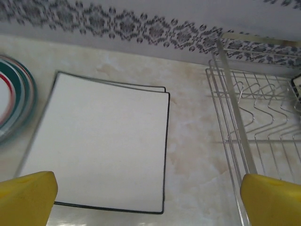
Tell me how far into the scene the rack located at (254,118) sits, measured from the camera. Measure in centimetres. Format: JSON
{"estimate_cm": 41.9}
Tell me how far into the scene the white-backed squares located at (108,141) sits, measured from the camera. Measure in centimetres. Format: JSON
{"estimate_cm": 32.3}
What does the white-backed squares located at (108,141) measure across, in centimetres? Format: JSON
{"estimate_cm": 22.1}
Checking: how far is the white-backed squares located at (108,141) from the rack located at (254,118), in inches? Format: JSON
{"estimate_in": 12.9}
